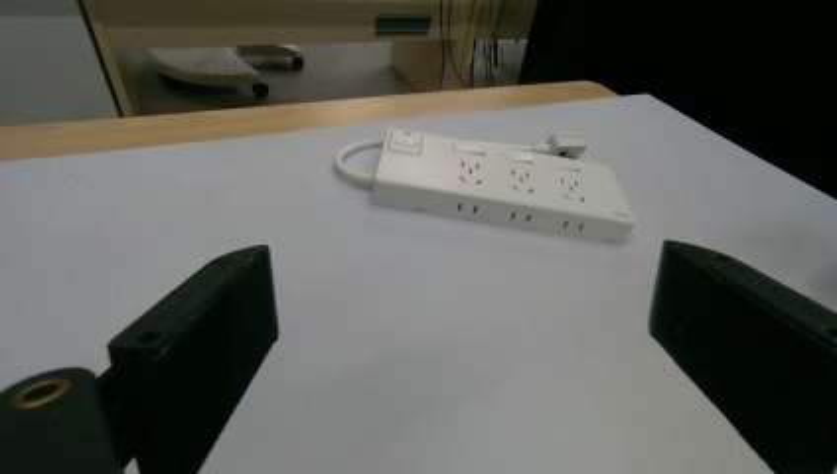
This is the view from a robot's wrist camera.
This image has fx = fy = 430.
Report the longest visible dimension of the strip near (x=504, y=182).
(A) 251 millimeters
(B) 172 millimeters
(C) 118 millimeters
A
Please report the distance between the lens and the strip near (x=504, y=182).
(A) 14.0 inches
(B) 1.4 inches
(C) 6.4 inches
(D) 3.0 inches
A
